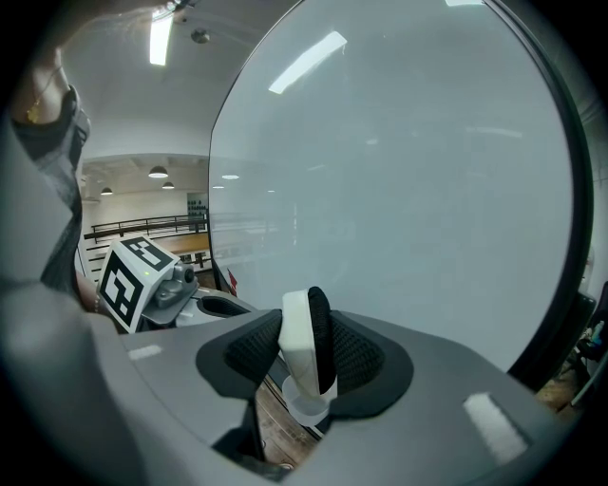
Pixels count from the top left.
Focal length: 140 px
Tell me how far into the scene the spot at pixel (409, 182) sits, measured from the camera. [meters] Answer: 0.089 meters or so.
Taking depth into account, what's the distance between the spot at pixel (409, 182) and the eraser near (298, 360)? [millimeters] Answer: It's about 155 millimeters.
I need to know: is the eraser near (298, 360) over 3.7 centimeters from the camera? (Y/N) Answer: Y
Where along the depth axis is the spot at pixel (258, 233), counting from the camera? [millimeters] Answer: Around 297 millimeters.
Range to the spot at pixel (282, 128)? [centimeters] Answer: It's roughly 19.1 centimeters from the lens.
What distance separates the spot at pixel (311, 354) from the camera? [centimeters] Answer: I'd say 8.6 centimeters.
